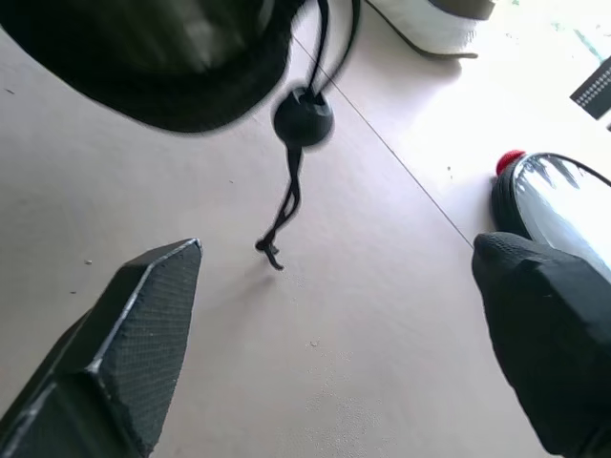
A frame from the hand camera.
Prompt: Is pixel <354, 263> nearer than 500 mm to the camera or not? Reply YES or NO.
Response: YES

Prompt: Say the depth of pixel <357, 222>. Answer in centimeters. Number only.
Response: 20.8

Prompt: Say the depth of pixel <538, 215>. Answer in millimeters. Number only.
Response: 261

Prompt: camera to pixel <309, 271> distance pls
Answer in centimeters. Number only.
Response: 17.6

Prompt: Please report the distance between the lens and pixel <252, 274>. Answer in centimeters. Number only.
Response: 16.3

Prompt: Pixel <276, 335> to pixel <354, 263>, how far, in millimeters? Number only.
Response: 59

